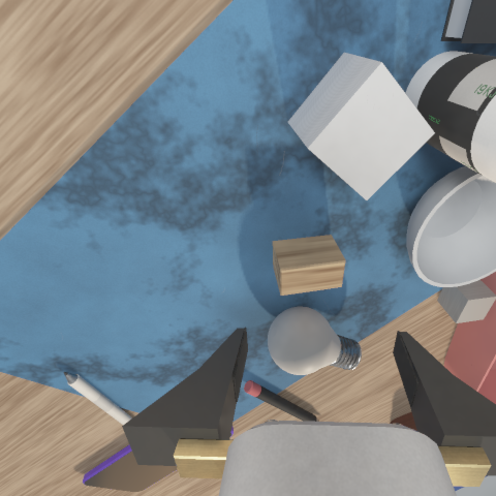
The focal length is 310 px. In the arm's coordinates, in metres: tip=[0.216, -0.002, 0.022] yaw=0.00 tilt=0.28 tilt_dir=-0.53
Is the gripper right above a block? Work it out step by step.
Block: at (307, 265)
Where the gripper would land: (283, 234)
Error right in the image ~ 0.008 m
Error up in the image ~ -0.004 m
Image right, in the arm's axes = (cos(yaw), sin(yaw)) = (cos(0.00), sin(0.00)) = (1.000, 0.000)
Image up, in the arm's axes = (-sin(yaw), cos(yaw)) = (0.000, 1.000)
Move = error right * image right + error up * image up = 0.008 * (1.000, 0.000) + (-0.004) * (0.000, 1.000) = (0.008, -0.004) m
New position = tip + move = (0.216, -0.002) + (0.008, -0.004) = (0.224, -0.006) m
Length of the move = sqrt(0.008**2 + (-0.004)**2) = 0.009 m
Lined up (within 0.02 m)? 0.009 < 0.02, so yes
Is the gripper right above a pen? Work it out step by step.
Pen: at (96, 397)
Where the gripper would land: (283, 234)
Error right in the image ~ -0.162 m
Error up in the image ~ -0.133 m
Image right, in the arm's axes = (cos(yaw), sin(yaw)) = (cos(0.00), sin(0.00)) = (1.000, 0.000)
Image up, in the arm's axes = (-sin(yaw), cos(yaw)) = (0.000, 1.000)
Move = error right * image right + error up * image up = -0.162 * (1.000, 0.000) + (-0.133) * (0.000, 1.000) = (-0.162, -0.133) m
New position = tip + move = (0.216, -0.002) + (-0.162, -0.133) = (0.054, -0.135) m
Length of the move = sqrt((-0.162)**2 + (-0.133)**2) = 0.210 m
Lined up (within 0.02 m)? 0.210 >= 0.02, so no
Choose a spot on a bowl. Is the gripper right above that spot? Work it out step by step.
Bowl: at (471, 227)
Where the gripper would land: (283, 234)
Error right in the image ~ 0.145 m
Error up in the image ~ -0.011 m, ignoring height (the point only appears above the landing spot because of the viewpoint)
Image right, in the arm's axes = (cos(yaw), sin(yaw)) = (cos(0.00), sin(0.00)) = (1.000, 0.000)
Image up, in the arm's axes = (-sin(yaw), cos(yaw)) = (0.000, 1.000)
Move = error right * image right + error up * image up = 0.145 * (1.000, 0.000) + (-0.011) * (0.000, 1.000) = (0.145, -0.011) m
New position = tip + move = (0.216, -0.002) + (0.145, -0.011) = (0.361, -0.013) m
Length of the move = sqrt(0.145**2 + (-0.011)**2) = 0.145 m
Lined up (within 0.02 m)? 0.145 >= 0.02, so no
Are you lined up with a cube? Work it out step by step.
Cube: at (361, 123)
Where the gripper would land: (283, 234)
Error right in the image ~ 0.027 m
Error up in the image ~ 0.082 m
Image right, in the arm's axes = (cos(yaw), sin(yaw)) = (cos(0.00), sin(0.00)) = (1.000, 0.000)
Image up, in the arm's axes = (-sin(yaw), cos(yaw)) = (0.000, 1.000)
Move = error right * image right + error up * image up = 0.027 * (1.000, 0.000) + 0.082 * (0.000, 1.000) = (0.027, 0.082) m
New position = tip + move = (0.216, -0.002) + (0.027, 0.082) = (0.243, 0.080) m
Length of the move = sqrt(0.027**2 + 0.082**2) = 0.086 m
Lined up (within 0.02 m)? 0.086 >= 0.02, so no
